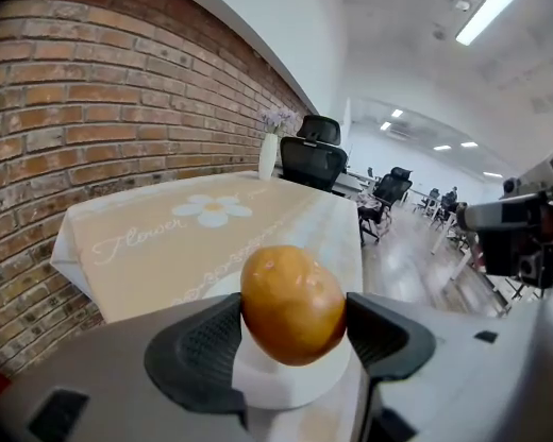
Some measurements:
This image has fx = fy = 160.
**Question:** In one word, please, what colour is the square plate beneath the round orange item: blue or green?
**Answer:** White

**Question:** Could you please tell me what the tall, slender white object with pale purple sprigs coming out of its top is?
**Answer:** It is a vase holding flowers.

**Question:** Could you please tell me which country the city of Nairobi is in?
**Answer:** Kenya

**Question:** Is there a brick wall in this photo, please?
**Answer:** Yes, there is.

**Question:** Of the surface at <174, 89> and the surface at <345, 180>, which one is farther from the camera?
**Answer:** The surface at <345, 180>.

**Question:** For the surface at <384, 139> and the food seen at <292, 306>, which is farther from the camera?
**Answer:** The surface at <384, 139>.

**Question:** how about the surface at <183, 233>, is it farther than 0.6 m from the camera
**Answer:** No.

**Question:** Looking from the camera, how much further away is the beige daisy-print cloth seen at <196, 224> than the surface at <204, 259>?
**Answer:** 0.075 m.

